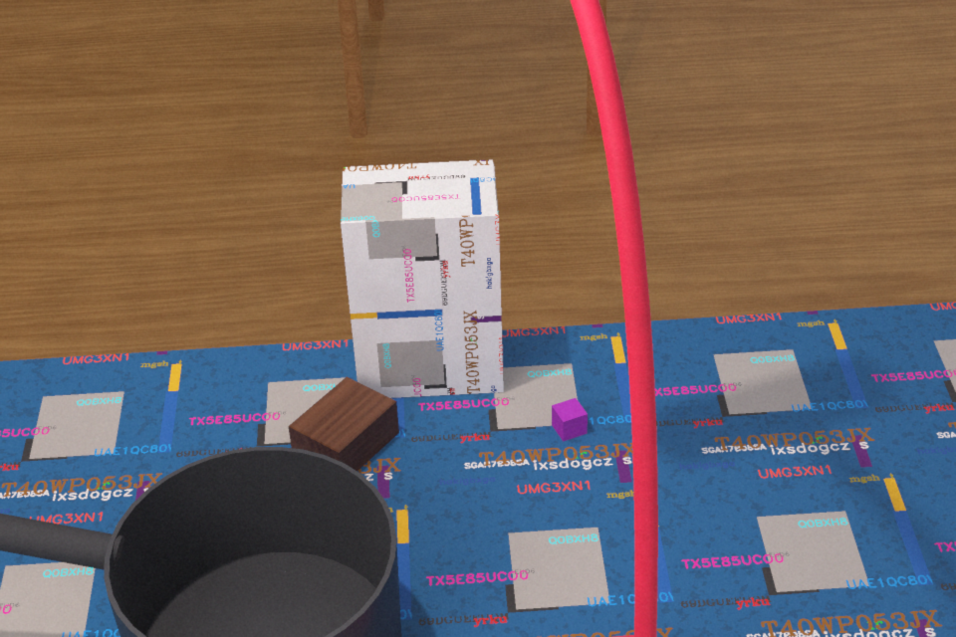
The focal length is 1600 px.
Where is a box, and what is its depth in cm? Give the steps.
Position in the image: (424, 277)
Endpoints: (416, 163), (428, 395)
Size in pixels = √((428 - 416)² + (395 - 163)²) = 232 px
Real size ≈ 17.2 cm
Distance from the camera = focal length · real size / size in pixels = 1600 · 17.2 / 232 = 118.6 cm
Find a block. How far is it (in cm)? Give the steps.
Position in the image: (569, 419)
Endpoints: (563, 402), (575, 437)
Size in pixels = √((575 - 563)² + (437 - 402)²) = 37 px
Real size ≈ 2.6 cm
Distance from the camera = focal length · real size / size in pixels = 1600 · 2.6 / 37 = 112.4 cm
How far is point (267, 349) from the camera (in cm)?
121.8
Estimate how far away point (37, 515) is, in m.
1.092
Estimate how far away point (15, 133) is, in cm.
261.5
